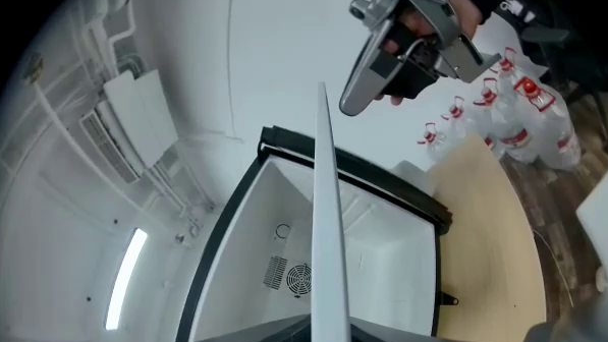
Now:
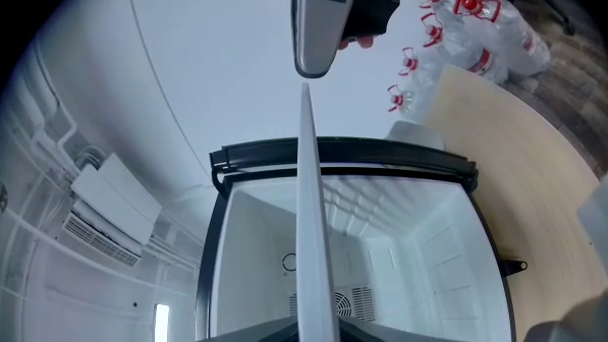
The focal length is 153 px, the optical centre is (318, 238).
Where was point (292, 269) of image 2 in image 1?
[282, 236]
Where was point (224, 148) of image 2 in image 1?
[275, 127]
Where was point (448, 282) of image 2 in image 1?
[396, 295]
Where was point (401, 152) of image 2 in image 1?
[396, 184]
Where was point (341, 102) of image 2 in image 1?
[381, 116]
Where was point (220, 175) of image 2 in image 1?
[263, 144]
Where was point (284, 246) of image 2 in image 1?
[283, 218]
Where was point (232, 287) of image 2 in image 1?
[243, 227]
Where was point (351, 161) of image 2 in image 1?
[359, 176]
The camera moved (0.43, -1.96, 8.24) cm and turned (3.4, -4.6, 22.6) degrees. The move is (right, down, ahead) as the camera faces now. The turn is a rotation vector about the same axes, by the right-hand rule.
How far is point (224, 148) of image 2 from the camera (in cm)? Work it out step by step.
In image 1: (275, 127)
Lens distortion: too large to triangulate
Estimated depth ≈ 18.0 cm
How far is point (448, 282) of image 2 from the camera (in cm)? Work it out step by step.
In image 1: (396, 295)
Lens distortion: too large to triangulate
Estimated depth ≈ 27.4 cm
